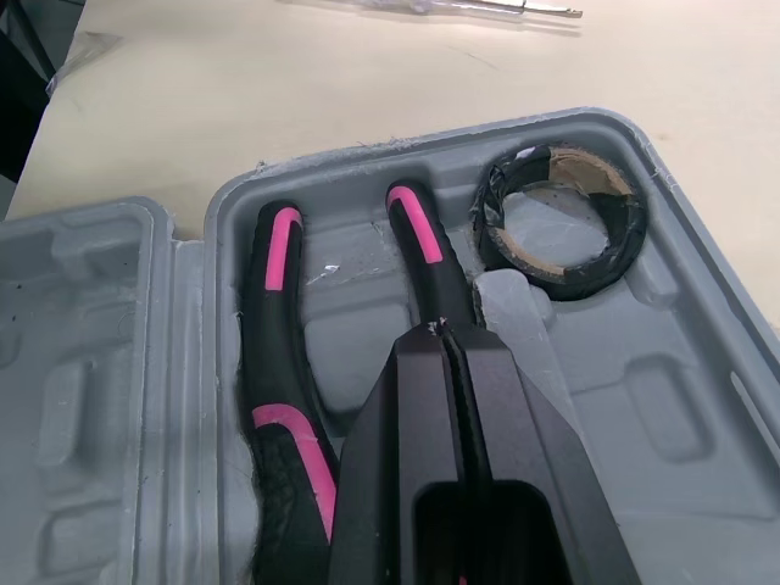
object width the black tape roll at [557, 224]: 4.4 centimetres
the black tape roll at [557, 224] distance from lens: 13.0 centimetres
